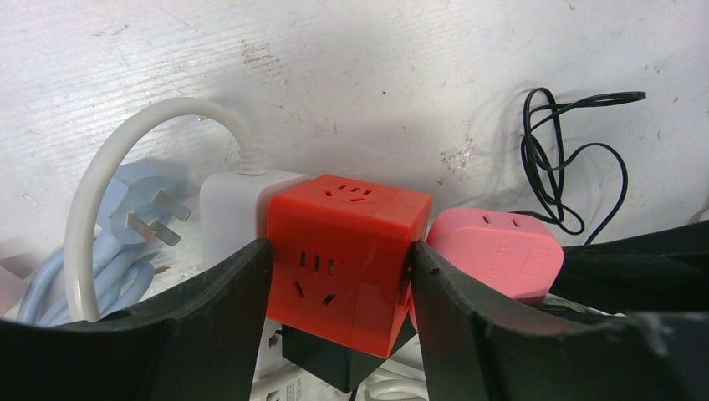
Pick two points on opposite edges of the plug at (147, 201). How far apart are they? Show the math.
True size ~ 3.9 cm
Endpoints: (131, 244), (161, 169)
Size in pixels = sqrt((161 - 131)**2 + (244 - 169)**2) = 81 px
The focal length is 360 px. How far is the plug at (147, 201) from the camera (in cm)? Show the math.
Depth = focal length * true size / size in pixels = 360 * 3.9 / 81 = 17.3 cm
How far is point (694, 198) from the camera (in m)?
0.323
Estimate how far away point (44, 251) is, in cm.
18.1
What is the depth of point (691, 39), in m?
0.273
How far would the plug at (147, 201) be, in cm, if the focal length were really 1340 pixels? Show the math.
Depth = focal length * true size / size in pixels = 1340 * 3.9 / 81 = 64.5 cm
